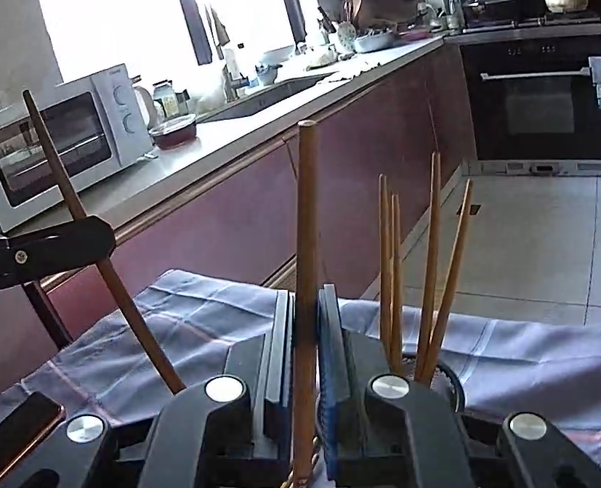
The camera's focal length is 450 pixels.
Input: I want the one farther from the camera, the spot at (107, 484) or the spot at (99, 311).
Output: My answer is the spot at (99, 311).
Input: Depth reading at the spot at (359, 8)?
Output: It's 6.6 ft away.
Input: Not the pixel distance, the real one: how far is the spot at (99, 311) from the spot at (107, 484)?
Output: Roughly 2.6 ft in a straight line.
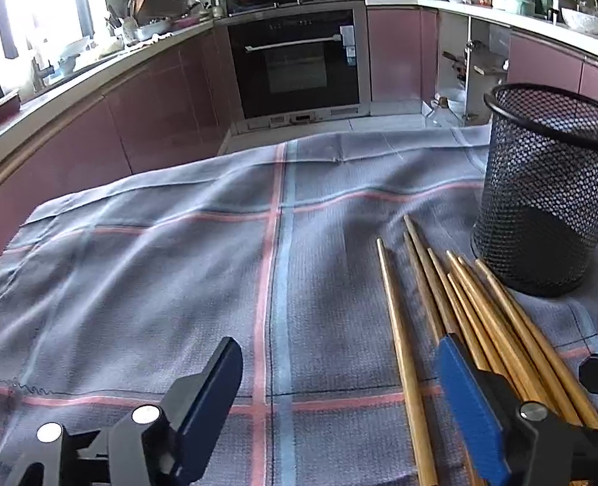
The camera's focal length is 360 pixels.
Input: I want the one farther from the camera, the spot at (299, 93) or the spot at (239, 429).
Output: My answer is the spot at (299, 93).
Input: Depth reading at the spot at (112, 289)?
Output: It's 0.7 ft away.
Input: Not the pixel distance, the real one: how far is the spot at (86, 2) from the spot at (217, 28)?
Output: Roughly 2.8 ft in a straight line.
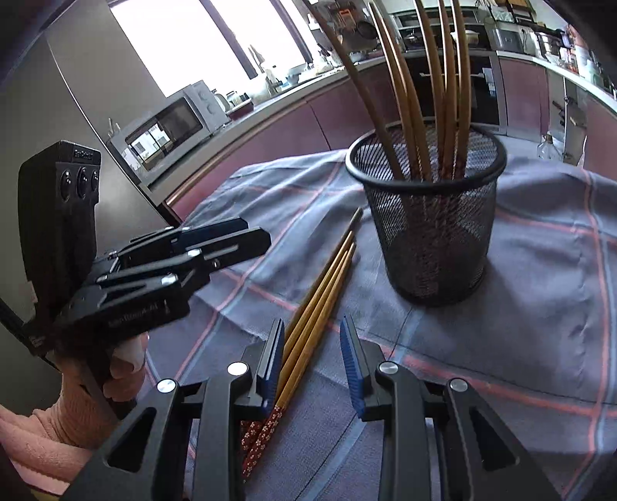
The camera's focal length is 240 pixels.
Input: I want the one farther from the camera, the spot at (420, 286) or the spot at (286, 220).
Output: My answer is the spot at (286, 220).
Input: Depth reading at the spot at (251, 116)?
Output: It's 2.2 ft away.
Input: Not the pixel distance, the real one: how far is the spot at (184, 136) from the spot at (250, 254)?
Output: Roughly 2.7 ft in a straight line.
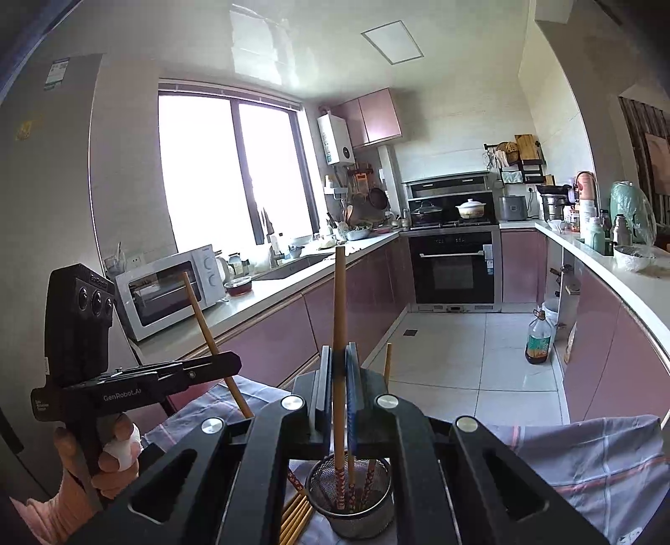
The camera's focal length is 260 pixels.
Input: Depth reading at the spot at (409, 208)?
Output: It's 8.0 ft away.
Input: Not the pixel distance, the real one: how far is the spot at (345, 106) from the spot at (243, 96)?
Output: Roughly 3.9 ft in a straight line.
